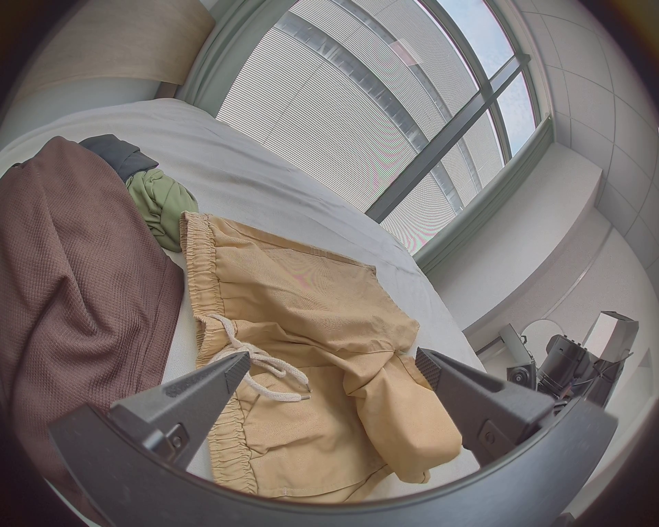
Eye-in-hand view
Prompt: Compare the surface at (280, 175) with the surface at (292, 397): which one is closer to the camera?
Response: the surface at (292, 397)

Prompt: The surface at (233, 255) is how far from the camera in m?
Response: 0.163 m

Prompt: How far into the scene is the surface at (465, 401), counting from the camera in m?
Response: 0.047 m

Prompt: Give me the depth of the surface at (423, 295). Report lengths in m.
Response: 0.799 m

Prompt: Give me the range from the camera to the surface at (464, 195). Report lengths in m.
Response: 1.428 m

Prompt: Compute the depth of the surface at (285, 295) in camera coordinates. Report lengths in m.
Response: 0.169 m

